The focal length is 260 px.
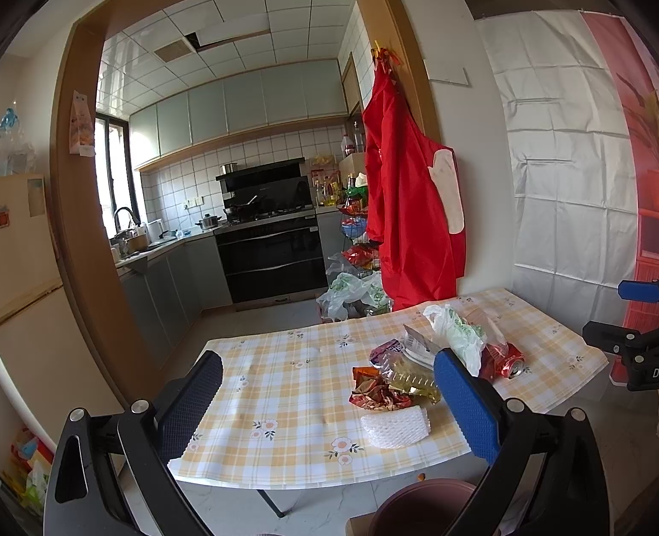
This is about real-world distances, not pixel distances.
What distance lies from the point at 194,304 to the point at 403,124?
213.3 cm

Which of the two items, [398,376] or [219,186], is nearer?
[398,376]

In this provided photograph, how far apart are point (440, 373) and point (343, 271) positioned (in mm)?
1657

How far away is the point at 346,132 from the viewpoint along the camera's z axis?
233.1 cm

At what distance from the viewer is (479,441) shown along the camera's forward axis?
0.215ft

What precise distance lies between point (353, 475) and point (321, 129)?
9.146 feet

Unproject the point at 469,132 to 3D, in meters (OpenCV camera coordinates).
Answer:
(0.499, -0.486, 0.752)

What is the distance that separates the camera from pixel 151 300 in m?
1.431

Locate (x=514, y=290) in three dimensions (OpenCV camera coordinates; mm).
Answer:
(803, 89, 931)

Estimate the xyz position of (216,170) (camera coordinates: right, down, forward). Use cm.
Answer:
(-118.7, -103.9, 245.9)

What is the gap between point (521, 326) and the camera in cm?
64.7

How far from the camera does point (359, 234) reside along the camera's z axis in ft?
5.447

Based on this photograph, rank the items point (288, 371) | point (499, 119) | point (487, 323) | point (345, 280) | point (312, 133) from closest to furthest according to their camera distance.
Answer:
point (487, 323) → point (288, 371) → point (499, 119) → point (345, 280) → point (312, 133)

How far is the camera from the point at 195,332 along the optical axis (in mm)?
1958

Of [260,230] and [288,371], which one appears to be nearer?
[288,371]

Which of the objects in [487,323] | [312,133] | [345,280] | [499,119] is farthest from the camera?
[312,133]

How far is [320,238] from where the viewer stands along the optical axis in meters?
2.194

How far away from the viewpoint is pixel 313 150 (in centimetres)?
251.9

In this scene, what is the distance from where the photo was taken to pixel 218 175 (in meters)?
2.467

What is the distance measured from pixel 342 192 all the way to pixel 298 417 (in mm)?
2058

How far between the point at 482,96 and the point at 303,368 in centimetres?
113.7

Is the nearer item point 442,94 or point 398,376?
point 398,376

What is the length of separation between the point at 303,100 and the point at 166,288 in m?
1.999
